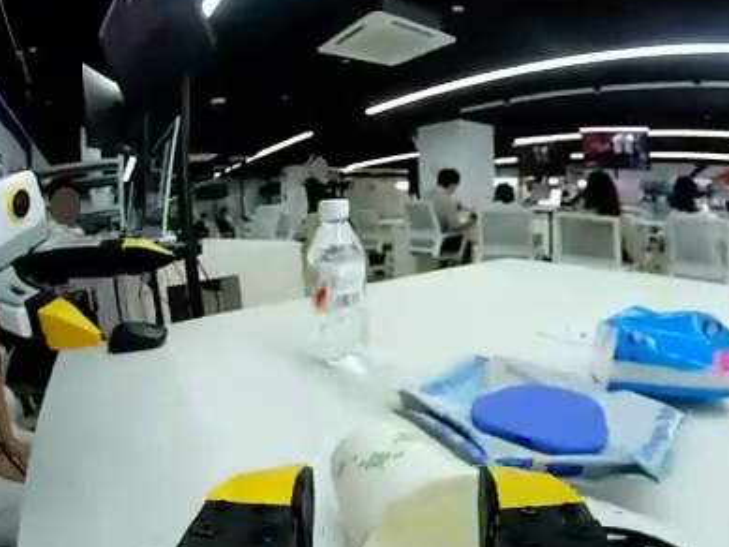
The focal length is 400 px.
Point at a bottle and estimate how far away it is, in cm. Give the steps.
Location: (334, 257)
Edges: (329, 199), (348, 357)
Apparent size = √((348 − 329)² + (357 − 199)²) = 159 px
Actual size ≈ 17.1 cm
Depth = focal length × actual size ÷ apparent size = 400 × 17.1 ÷ 159 = 43.0 cm
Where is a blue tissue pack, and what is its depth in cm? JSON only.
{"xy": [499, 409], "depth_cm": 28.6}
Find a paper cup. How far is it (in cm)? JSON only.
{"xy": [403, 491], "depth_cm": 13.5}
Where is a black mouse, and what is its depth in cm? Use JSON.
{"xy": [133, 334], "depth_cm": 47.9}
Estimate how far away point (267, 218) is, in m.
2.778
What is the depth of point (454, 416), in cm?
28.4
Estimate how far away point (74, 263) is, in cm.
25.4
